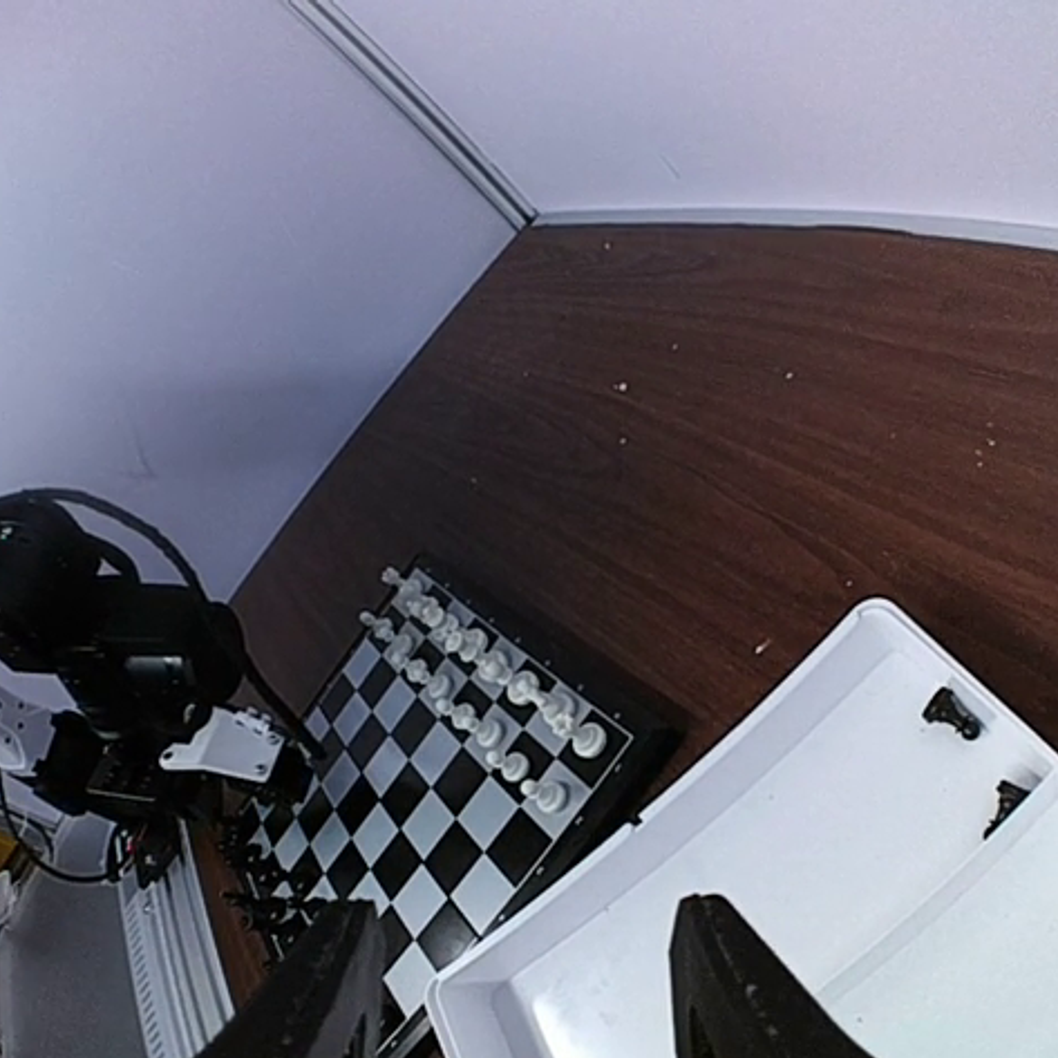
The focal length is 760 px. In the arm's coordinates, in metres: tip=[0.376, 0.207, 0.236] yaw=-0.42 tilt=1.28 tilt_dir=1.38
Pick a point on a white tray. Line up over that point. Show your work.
White tray: pixel (1047, 945)
Spot straight below the gripper: (894, 1015)
Offset right in the image ≈ 0.061 m
Offset up in the image ≈ 0.006 m
Image right, in the arm's axes = (cos(yaw), sin(yaw)) = (cos(-0.42), sin(-0.42)) = (0.913, -0.408)
Image up, in the arm's axes = (-sin(yaw), cos(yaw)) = (0.408, 0.913)
Move = offset right * image right + offset up * image up = 0.061 * (0.913, -0.408) + 0.006 * (0.408, 0.913) = (0.058, -0.019) m
New position = tip + move = (0.376, 0.207) + (0.058, -0.019) = (0.434, 0.188) m
Length of the move = sqrt(0.058^2 + (-0.019)^2) = 0.061 m
Lined up before moving (within 0.02 m)? 0.061 >= 0.02, so no
